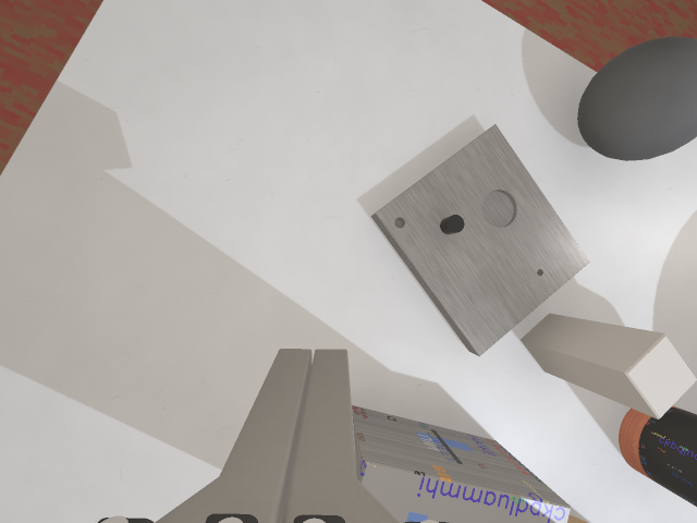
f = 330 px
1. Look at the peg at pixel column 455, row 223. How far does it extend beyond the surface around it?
0.011 metres
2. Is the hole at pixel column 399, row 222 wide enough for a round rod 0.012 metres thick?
nope
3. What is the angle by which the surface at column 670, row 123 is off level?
50°
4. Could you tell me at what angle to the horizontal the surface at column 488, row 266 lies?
0°
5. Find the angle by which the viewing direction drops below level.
82°
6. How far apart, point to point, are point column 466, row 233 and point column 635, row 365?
0.111 metres
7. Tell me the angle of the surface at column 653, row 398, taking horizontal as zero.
1°
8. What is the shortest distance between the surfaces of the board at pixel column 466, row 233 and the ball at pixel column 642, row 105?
0.046 metres
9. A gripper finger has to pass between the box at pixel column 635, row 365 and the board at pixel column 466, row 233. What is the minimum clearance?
0.017 metres
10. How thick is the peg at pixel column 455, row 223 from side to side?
0.012 metres
